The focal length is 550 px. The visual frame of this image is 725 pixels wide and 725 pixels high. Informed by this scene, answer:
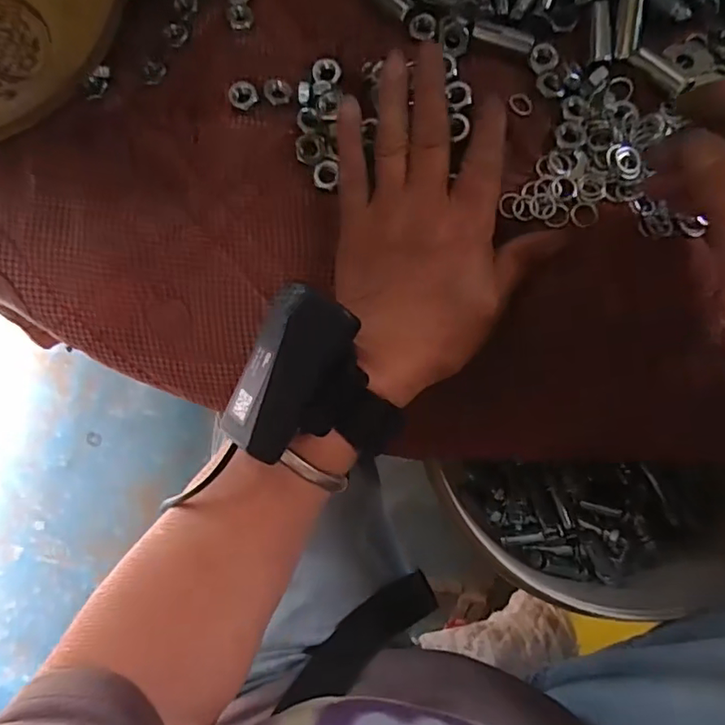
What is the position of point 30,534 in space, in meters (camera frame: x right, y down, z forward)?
(-0.488, 0.253, 0.805)

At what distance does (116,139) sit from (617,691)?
1.493 feet

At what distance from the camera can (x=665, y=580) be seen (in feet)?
1.451

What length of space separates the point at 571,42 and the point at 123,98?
0.254 m

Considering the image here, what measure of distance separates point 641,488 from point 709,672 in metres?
0.173

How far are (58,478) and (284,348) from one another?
2.453 ft

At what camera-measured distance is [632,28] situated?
0.287 meters

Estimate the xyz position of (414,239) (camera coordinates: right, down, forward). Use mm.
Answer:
(25, -59, 263)

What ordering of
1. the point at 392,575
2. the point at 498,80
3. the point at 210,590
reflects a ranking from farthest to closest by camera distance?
the point at 392,575 > the point at 498,80 > the point at 210,590

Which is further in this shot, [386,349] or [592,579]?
[592,579]

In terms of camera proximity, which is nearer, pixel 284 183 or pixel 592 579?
pixel 284 183

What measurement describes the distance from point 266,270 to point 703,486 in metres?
0.434

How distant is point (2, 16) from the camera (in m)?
0.314

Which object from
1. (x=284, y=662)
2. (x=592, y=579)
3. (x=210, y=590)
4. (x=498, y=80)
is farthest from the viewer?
(x=592, y=579)

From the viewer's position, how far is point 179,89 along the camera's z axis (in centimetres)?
31.3

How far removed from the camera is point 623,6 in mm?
287

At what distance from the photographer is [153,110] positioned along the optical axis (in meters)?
0.313

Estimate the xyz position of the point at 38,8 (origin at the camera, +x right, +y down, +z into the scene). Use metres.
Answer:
(-0.185, -0.202, 0.313)

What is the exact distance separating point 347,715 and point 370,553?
0.165 metres

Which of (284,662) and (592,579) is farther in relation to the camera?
(592,579)

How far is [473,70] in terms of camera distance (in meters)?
0.299

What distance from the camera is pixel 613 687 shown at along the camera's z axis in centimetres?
35.3

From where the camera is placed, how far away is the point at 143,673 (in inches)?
9.62
